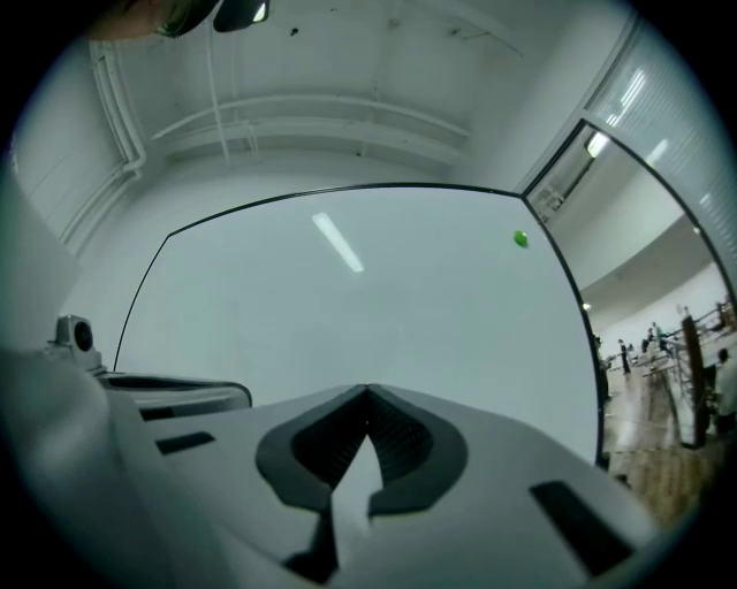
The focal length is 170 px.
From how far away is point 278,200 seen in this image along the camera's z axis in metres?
0.369

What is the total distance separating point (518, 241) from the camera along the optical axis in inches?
9.93

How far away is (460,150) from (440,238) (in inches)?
80.69

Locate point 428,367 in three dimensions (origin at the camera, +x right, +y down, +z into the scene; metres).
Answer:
(0.067, 0.082, 0.182)

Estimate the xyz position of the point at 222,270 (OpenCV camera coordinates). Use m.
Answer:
(-0.286, -0.047, 0.279)

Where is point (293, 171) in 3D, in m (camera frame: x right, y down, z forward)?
(-0.683, -1.104, 1.294)

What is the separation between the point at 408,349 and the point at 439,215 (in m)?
0.247

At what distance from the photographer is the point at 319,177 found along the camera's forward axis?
51.56 inches

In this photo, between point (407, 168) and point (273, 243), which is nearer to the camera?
point (273, 243)

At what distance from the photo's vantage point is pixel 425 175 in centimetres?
163.8

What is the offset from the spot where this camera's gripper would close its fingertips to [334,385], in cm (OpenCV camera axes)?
(-3.2, 5.0, 7.4)

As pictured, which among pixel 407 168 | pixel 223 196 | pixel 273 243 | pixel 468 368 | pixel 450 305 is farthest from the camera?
pixel 407 168

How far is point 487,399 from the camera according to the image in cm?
15.7

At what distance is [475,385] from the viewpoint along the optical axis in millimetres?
166

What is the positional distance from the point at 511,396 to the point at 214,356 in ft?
1.329

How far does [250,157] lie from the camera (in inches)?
51.88

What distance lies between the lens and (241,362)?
0.197 m

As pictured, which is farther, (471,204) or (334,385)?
(471,204)

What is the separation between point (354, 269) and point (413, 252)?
0.311ft

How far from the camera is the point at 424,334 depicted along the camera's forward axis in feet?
0.655

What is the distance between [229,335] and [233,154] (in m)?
2.355

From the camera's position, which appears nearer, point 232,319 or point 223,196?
point 232,319

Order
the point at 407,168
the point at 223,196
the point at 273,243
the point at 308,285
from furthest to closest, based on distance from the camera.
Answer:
the point at 407,168 → the point at 223,196 → the point at 273,243 → the point at 308,285

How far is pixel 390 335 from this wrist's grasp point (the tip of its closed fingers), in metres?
0.102

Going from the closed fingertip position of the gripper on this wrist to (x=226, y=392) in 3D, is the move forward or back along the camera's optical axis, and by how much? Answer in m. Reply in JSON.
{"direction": "back", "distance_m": 0.037}

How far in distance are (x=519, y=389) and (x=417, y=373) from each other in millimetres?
134

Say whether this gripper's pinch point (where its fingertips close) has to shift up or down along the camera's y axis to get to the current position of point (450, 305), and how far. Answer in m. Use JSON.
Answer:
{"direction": "up", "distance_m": 0.039}
